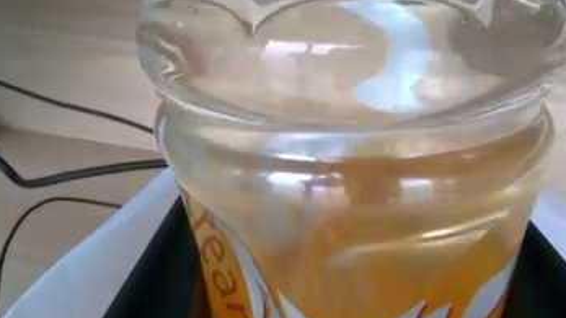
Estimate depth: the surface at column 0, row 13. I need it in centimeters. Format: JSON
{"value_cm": 44.6}
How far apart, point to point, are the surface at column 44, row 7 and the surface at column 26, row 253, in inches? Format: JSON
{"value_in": 8.0}
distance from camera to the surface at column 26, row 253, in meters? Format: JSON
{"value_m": 0.333}
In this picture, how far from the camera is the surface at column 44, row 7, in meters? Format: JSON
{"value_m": 0.432}
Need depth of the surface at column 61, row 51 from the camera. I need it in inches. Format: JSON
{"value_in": 17.6}
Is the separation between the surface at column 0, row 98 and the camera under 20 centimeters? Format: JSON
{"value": false}
